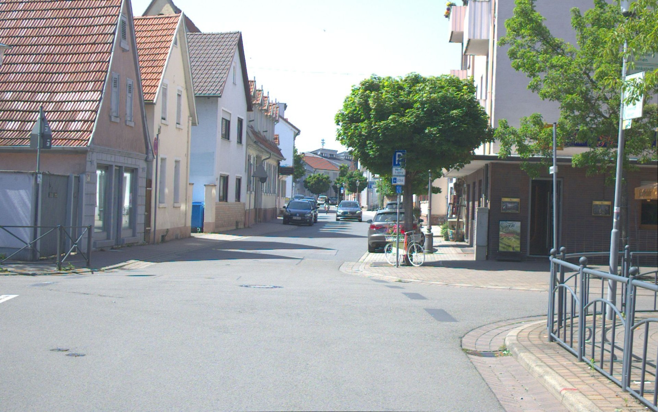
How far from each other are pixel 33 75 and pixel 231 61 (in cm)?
2019

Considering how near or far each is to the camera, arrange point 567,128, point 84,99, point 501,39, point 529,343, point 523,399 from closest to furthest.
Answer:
1. point 523,399
2. point 529,343
3. point 567,128
4. point 84,99
5. point 501,39

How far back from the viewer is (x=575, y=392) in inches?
376

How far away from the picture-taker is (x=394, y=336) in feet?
46.3

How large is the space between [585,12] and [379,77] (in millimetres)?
6132

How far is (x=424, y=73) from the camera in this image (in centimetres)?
3081

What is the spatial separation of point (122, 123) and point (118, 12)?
319 centimetres

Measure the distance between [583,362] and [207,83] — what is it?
1602 inches

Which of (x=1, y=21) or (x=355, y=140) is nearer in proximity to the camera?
(x=355, y=140)

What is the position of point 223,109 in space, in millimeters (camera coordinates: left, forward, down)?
(4438, 50440, -3926)

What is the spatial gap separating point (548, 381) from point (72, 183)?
20072 mm

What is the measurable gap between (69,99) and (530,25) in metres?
12.6

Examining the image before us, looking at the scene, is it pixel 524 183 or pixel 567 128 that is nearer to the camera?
pixel 567 128

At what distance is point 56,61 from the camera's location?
32910 millimetres

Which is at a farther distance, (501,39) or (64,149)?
(501,39)

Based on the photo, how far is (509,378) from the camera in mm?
11215

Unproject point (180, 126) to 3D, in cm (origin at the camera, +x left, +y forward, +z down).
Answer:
(508, 4089, -261)

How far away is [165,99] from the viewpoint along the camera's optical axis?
37594 mm

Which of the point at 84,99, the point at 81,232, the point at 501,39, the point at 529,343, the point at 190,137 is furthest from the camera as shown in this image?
the point at 190,137

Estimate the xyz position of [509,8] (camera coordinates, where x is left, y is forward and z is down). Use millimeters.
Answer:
(-5089, 32814, -5352)

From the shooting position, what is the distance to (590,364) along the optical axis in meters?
11.3

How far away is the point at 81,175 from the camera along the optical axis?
29332mm

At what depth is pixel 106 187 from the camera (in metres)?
31.7
